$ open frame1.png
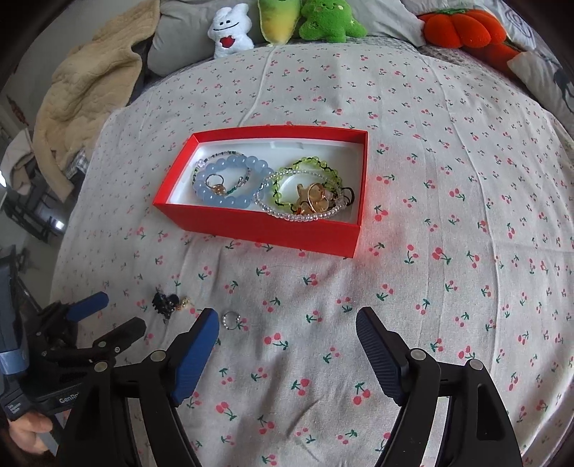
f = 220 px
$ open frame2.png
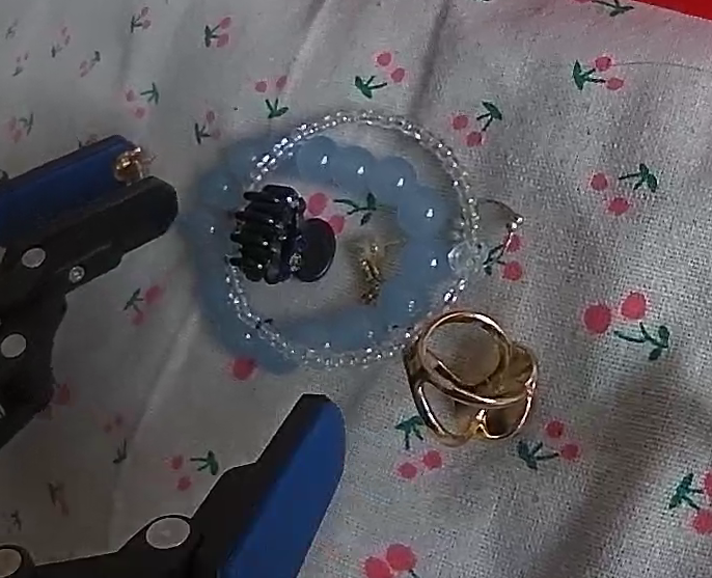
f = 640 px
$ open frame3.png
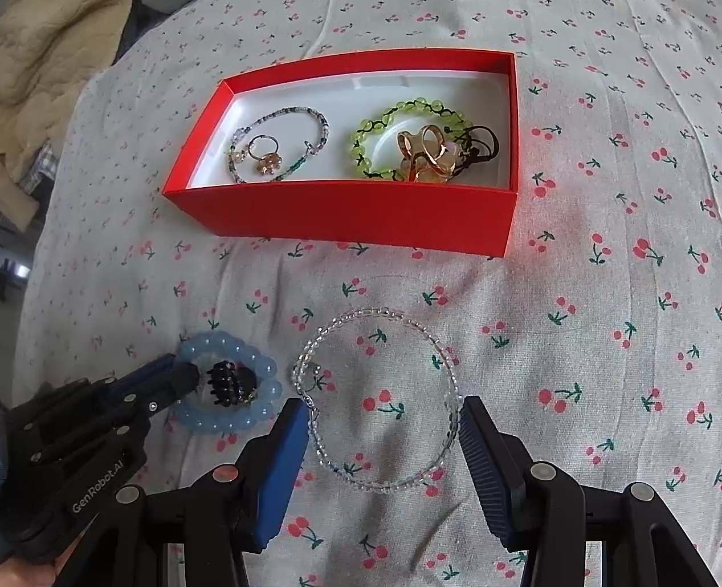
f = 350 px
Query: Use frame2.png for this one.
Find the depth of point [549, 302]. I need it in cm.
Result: 13.1
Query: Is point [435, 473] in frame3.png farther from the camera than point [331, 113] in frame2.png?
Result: No.
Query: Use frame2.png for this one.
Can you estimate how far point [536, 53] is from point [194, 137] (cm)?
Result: 10.1
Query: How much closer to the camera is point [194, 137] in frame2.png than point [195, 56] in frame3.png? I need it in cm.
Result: 13.4
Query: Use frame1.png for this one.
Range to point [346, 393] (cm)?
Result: 13.1
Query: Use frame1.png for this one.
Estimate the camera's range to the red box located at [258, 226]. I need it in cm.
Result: 16.3
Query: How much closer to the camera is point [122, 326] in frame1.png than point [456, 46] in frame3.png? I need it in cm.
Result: 6.9
